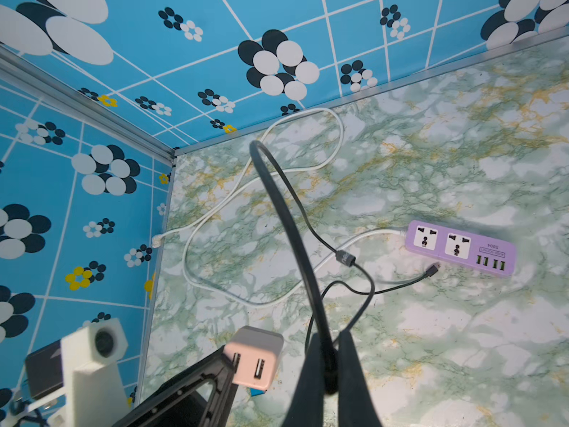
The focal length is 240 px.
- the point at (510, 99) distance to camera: 0.390 m
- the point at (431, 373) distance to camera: 0.349 m
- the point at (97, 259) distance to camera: 0.646 m
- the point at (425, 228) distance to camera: 0.379 m
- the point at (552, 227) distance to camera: 0.317 m
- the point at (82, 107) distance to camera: 0.643 m
